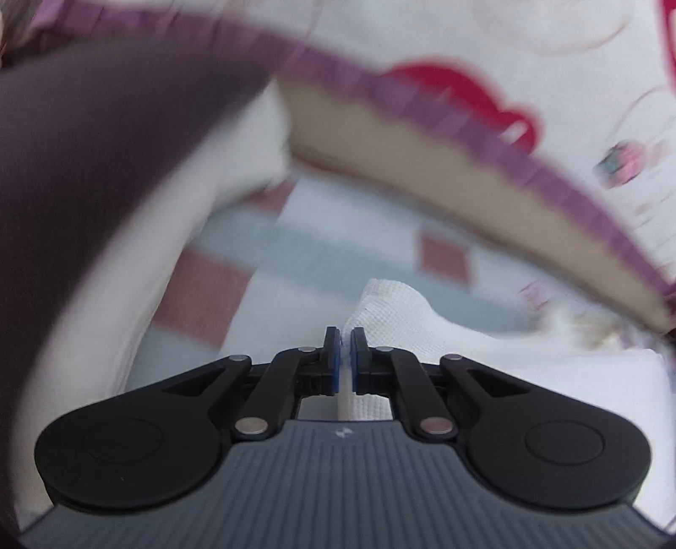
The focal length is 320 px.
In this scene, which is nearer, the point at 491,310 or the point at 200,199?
the point at 200,199

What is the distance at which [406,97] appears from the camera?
294 millimetres

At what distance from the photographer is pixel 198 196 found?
17.6cm

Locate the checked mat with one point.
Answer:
[313, 254]

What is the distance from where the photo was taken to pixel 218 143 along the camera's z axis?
0.19 m

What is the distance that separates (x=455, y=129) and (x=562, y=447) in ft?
1.09

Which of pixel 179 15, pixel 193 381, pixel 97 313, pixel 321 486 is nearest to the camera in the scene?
pixel 321 486

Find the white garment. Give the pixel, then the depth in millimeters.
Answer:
[393,304], 176 millimeters

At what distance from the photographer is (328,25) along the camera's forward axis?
25.1 cm

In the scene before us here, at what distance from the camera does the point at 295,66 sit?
284 mm

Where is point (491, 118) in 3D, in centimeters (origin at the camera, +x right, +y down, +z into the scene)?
(16.3, -15.5, 29.0)

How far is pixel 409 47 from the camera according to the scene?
0.26 m

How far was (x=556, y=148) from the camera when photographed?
0.29 meters

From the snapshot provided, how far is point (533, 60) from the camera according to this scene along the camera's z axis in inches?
9.21

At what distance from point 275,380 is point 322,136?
31.7 centimetres

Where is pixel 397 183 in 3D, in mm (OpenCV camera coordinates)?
(66, -92, 361)

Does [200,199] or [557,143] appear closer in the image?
[200,199]

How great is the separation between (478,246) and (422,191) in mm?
96

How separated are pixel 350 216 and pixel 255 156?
101 mm
